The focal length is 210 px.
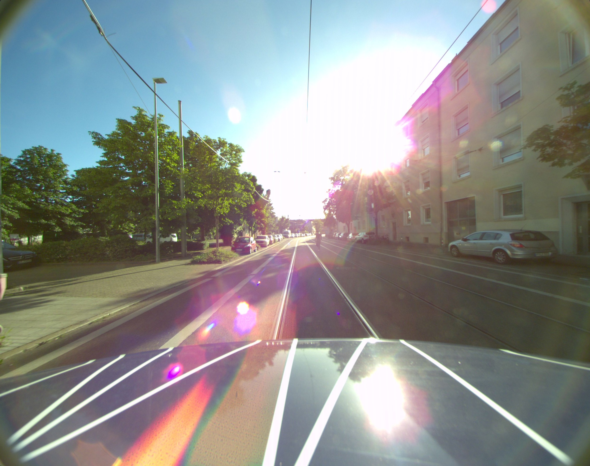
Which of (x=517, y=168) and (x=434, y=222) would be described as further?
(x=434, y=222)

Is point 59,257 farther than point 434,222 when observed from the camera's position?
No

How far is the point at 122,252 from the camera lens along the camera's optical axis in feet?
37.7

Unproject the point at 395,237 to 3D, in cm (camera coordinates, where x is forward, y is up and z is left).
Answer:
(2678, -34, -1279)

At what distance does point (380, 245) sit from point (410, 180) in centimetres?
752

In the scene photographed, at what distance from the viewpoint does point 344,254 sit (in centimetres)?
1559

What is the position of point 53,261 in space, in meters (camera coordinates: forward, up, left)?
(11.34, -1.45, 13.28)

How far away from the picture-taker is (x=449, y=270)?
8.29m

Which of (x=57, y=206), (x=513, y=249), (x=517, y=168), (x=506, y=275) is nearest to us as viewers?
(x=506, y=275)

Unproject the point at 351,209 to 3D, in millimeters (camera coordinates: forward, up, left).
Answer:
(35349, 4416, -9392)

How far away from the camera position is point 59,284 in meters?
7.34

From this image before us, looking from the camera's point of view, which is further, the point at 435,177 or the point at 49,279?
the point at 435,177

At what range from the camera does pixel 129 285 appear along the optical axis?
289 inches

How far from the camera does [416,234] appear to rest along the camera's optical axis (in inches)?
829

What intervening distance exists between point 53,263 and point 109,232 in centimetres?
2400

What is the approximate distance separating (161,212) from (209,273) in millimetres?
5066

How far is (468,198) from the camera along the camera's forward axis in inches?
570

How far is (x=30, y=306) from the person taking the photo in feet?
16.8

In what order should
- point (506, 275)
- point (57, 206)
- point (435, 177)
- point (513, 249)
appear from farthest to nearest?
point (57, 206) → point (435, 177) → point (513, 249) → point (506, 275)

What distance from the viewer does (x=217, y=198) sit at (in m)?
12.1

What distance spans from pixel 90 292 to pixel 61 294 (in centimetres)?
64

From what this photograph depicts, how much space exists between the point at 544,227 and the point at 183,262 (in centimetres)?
1918

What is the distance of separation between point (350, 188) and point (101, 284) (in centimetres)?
3266
